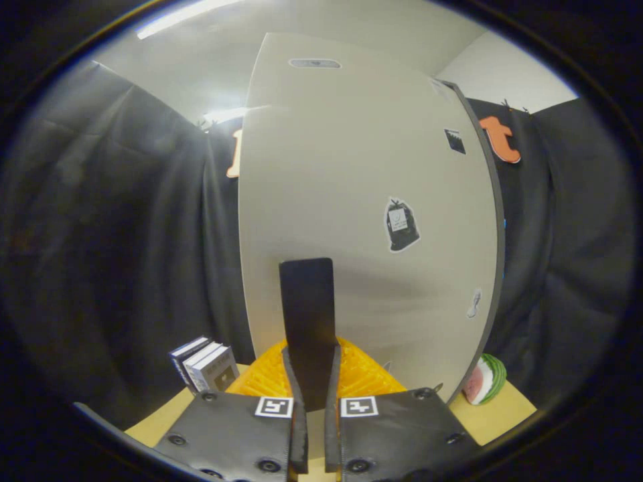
How far does the camera sit from the flat black handle strip at (307,294) (metres)?
It's 0.129 m away.
How far does the camera sit from pixel (215,107) (metres)?
It's 1.393 m away.
How far does the camera sit from pixel (399,265) (metres)?
It's 0.207 m away.
How far does the camera sit from pixel (203,314) (metres)?
It's 0.761 m away.
How far does the camera sit from pixel (218,337) (metres)?
It's 0.789 m away.
How far does the camera sit from pixel (430,199) (metres)?
It's 0.217 m away.
